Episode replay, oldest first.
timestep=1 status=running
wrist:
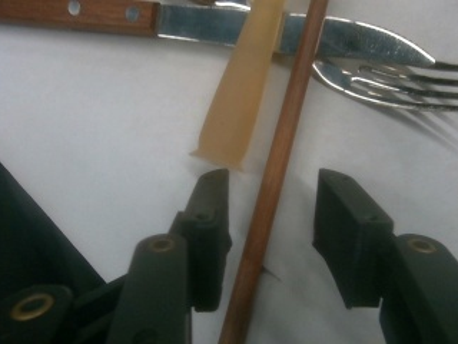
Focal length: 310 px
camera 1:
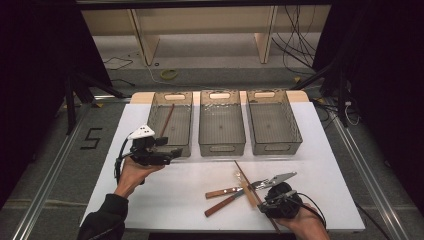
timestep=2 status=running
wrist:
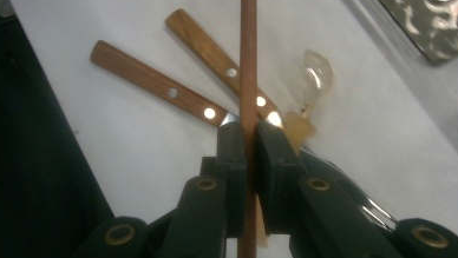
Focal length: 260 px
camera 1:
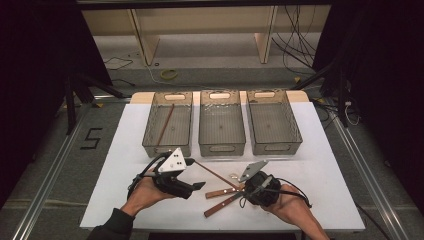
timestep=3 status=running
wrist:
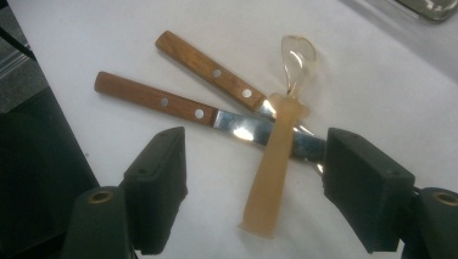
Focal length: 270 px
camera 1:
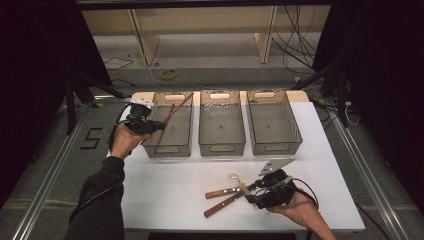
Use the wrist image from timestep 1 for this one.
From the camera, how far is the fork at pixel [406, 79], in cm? I'd estimate 11.3 centimeters.
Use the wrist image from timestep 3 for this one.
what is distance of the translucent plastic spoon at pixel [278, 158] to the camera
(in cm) 14.9 centimeters.
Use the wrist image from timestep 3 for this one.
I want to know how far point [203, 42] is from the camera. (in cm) Approximately 20.4 centimeters.
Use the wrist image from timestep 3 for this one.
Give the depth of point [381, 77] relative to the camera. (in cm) 17.0 centimeters or so.
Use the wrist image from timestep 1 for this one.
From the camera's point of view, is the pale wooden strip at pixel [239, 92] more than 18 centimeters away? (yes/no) no
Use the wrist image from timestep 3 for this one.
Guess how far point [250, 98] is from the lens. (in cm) Looks like 16.7 centimeters.
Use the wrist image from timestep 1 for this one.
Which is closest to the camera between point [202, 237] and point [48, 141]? Point [202, 237] is closest.
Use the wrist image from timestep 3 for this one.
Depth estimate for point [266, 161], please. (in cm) 15.0 centimeters from the camera.
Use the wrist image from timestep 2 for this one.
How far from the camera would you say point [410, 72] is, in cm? Estimated at 18.9 centimeters.
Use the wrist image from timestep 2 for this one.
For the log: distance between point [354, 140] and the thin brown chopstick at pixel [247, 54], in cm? About 12.0 centimeters, straight-line.
